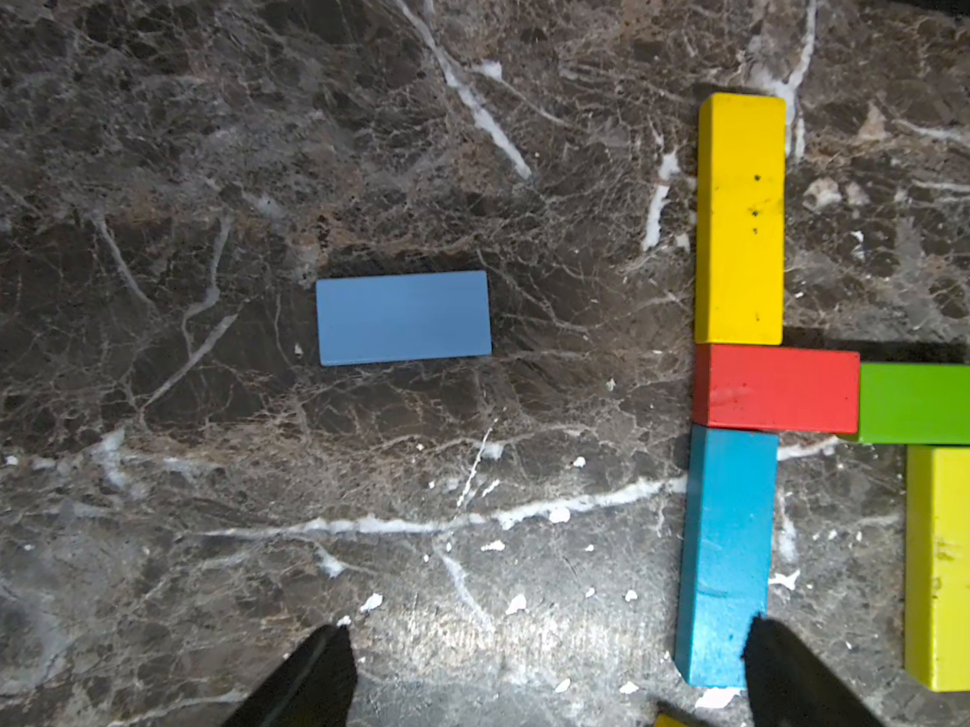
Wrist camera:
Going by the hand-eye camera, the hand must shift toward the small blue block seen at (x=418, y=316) up.
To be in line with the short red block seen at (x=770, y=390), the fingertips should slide 9cm right.
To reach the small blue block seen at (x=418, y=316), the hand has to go left.
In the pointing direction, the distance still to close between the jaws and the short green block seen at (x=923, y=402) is 11cm.
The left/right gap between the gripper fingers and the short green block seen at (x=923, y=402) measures 15cm right.
